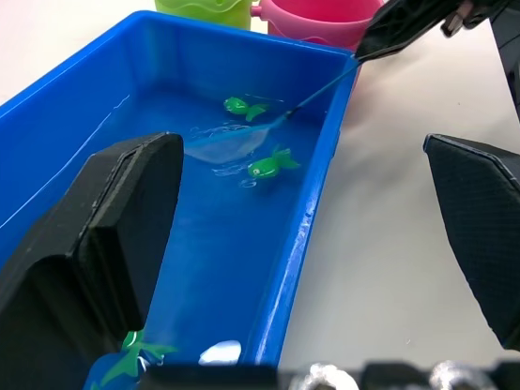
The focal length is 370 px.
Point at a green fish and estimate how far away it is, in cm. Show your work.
Pixel: (236, 106)
Edge pixels: (224, 105), (260, 113)
Apparent size = √((260 − 224)² + (113 − 105)²) = 37 px
True size ≈ 3.1 cm
Distance from the camera = focal length × true size / apparent size = 370 × 3.1 / 37 = 31.0 cm
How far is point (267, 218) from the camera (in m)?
0.229
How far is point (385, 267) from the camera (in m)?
0.221
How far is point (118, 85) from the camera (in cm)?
28.7
